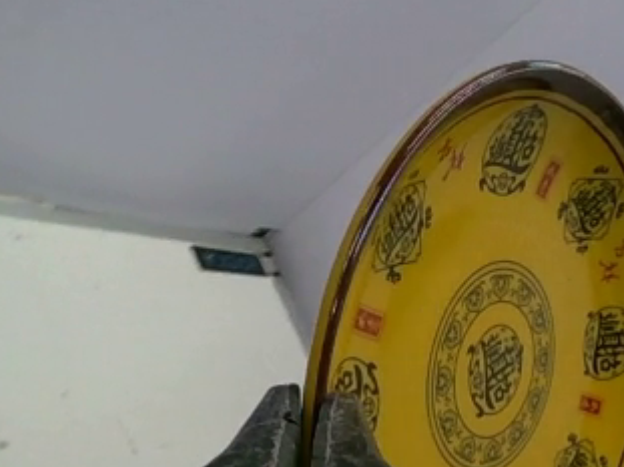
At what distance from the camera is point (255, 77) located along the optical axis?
763 millimetres

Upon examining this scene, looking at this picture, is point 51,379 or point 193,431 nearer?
point 51,379

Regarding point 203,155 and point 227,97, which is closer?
point 227,97

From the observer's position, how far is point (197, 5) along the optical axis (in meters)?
0.664

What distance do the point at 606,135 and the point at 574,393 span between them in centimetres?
7.5

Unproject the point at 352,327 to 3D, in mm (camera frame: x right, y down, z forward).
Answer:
(8, 20, 162)

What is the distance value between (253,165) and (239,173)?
0.019 m

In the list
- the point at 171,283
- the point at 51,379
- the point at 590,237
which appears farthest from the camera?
the point at 171,283

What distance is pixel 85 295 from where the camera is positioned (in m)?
0.717

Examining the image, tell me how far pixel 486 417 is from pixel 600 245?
6.3 cm

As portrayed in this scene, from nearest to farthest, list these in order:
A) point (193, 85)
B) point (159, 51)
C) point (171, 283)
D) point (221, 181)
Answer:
point (159, 51) → point (193, 85) → point (171, 283) → point (221, 181)

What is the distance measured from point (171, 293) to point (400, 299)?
0.650 m

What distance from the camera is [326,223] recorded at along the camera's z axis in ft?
3.210

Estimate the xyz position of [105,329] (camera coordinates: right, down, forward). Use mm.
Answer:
(-185, 87, 709)

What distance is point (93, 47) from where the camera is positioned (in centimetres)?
65.8

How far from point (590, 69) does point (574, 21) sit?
0.179 ft

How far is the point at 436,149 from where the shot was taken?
17.3 centimetres

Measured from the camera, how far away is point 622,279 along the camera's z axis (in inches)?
8.97

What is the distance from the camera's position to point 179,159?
0.823 m

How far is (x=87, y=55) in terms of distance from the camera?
0.663m

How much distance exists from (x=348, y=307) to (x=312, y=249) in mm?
835

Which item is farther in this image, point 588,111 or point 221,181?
point 221,181

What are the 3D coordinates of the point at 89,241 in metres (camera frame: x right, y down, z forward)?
(-0.213, 0.009, 0.768)
